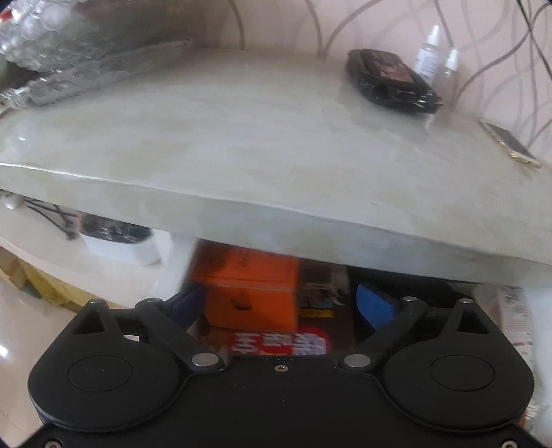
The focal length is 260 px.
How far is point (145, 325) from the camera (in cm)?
7.4
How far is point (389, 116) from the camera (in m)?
0.231
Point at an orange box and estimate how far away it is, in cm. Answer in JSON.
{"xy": [252, 286], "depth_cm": 15.3}
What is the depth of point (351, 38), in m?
0.337
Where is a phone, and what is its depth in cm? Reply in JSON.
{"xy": [497, 134], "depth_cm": 32.1}
